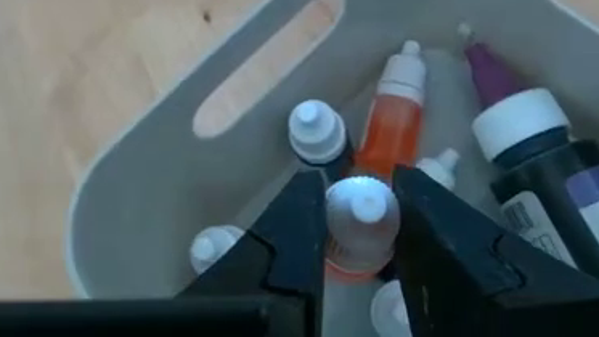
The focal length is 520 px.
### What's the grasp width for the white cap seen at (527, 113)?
~1.4 cm

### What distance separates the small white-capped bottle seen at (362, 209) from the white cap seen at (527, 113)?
~9.4 cm

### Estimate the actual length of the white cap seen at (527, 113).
~2.6 cm

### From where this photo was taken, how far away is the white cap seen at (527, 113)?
~15.9 cm

